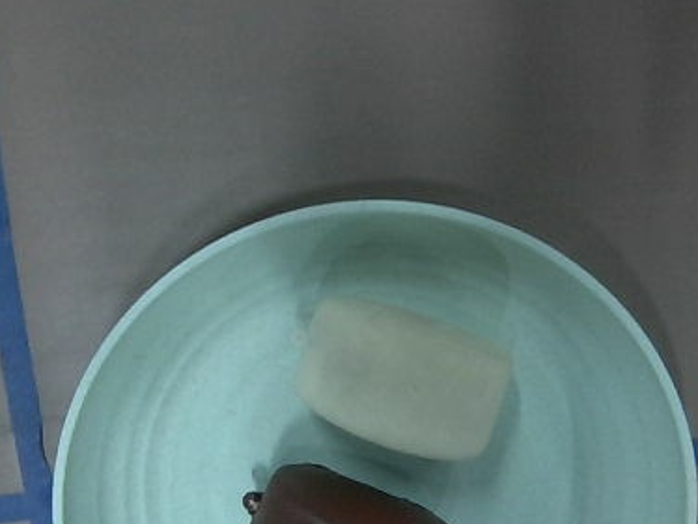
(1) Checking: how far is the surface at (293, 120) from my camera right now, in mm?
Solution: Close to 271 mm.
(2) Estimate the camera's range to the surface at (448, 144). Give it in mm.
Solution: Estimated at 271 mm.
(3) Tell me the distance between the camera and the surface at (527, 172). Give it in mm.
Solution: 272 mm from the camera.
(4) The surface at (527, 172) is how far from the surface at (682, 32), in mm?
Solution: 62 mm
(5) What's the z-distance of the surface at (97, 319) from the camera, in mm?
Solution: I'd estimate 281 mm.
